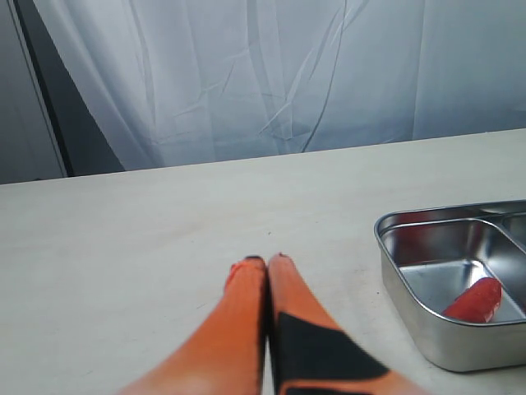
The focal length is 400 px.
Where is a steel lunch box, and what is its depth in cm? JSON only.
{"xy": [477, 350], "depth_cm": 29.7}
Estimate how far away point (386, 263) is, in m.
0.376
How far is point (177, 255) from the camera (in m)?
0.477
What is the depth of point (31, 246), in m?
0.514
